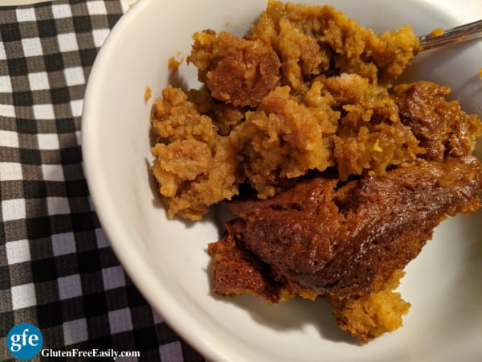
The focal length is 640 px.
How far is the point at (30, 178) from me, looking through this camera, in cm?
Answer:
26 centimetres
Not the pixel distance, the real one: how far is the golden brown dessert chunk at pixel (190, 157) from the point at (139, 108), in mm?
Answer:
24 millimetres
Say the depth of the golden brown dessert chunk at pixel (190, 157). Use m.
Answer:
0.22 metres
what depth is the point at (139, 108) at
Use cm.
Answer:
22 centimetres
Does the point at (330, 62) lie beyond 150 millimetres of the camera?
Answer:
yes
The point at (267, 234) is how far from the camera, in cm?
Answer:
22 centimetres
